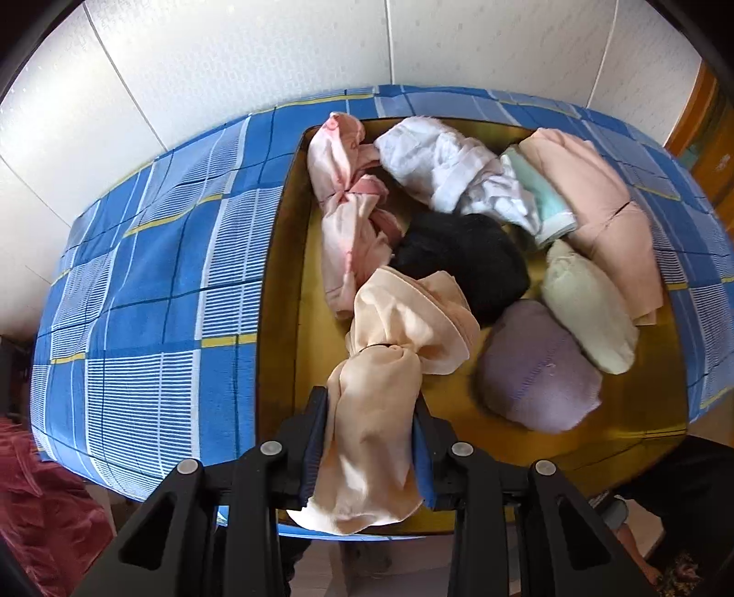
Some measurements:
Between the spot at x=480, y=201 and the spot at x=258, y=210, what's closest to the camera?
Closer: the spot at x=480, y=201
Looking at this photo, what's the depth of the spot at x=196, y=181 (cm)? Round it.
Approximately 28 cm.
Less than 30 cm between the lens and the spot at x=278, y=406? Write 1 for yes and 0 for no.
1
am i right that the spot at x=515, y=311 is further from camera than the spot at x=183, y=332
Write 1 for yes and 0 for no.
0
What's the camera's distance to the spot at x=584, y=280 (cm)? Round it.
13 cm, roughly.
Let me check the distance from the spot at x=183, y=332 to the spot at x=196, y=181. Report lengths in cm. Round it.
Close to 20 cm.
